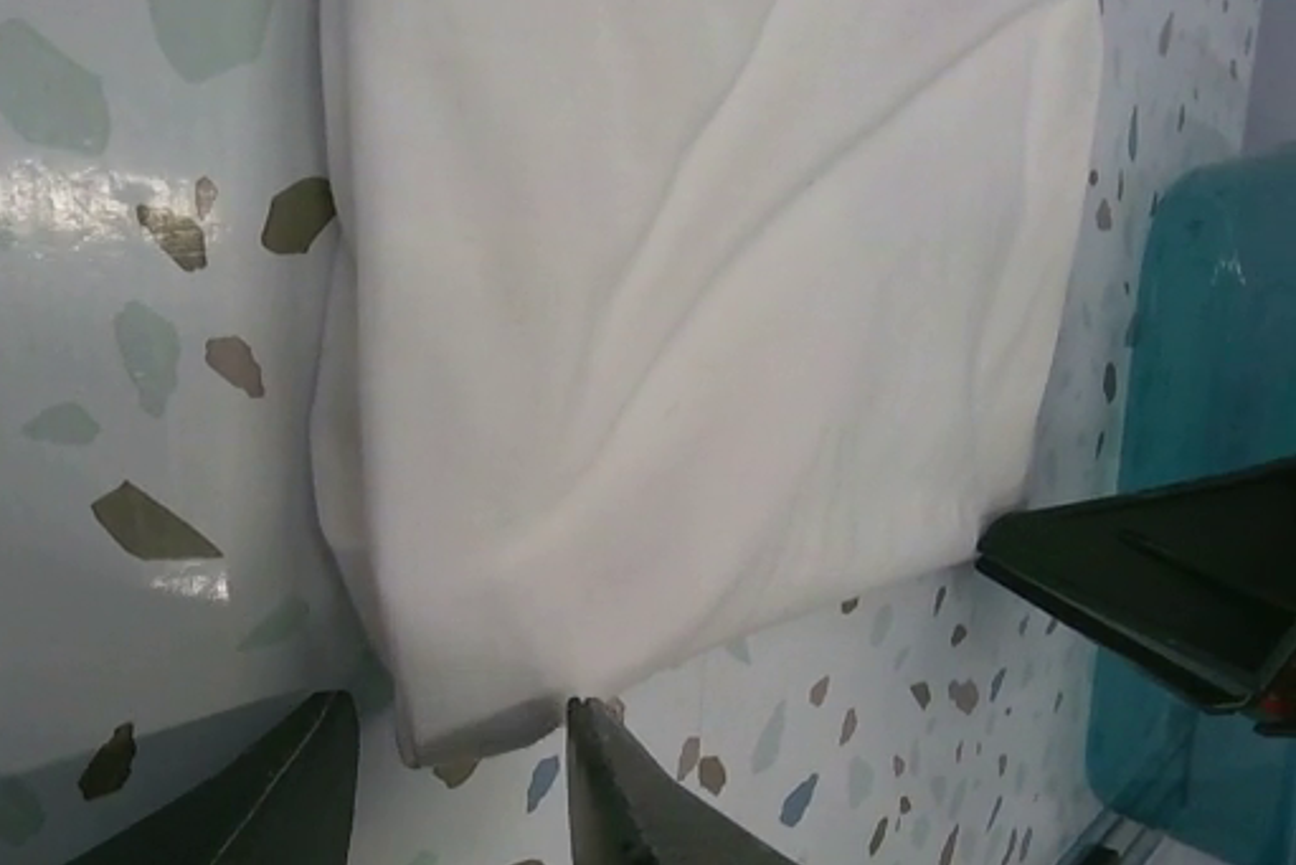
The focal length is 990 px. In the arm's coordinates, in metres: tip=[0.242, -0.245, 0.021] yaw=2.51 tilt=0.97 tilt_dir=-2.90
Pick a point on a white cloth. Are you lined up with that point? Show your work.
White cloth: pixel (711, 214)
Going straight down, the gripper lands at: (456, 716)
Error right in the image ≈ 0.057 m
Error up in the image ≈ 0.079 m
Image right, in the arm's axes = (cos(yaw), sin(yaw)) = (cos(2.51), sin(2.51)) = (-0.807, 0.590)
Image up, in the arm's axes = (-sin(yaw), cos(yaw)) = (-0.590, -0.807)
Move = error right × image right + error up × image up = 0.057 × (-0.807, 0.590) + 0.079 × (-0.590, -0.807) = (-0.093, -0.030) m
Target = tip + move = (0.242, -0.245) + (-0.093, -0.030) = (0.149, -0.275) m
Distance to move = √((-0.093)² + (-0.030)²) = 0.098 m
Lined up (within 0.02 m)? 0.098 ≥ 0.02, so no
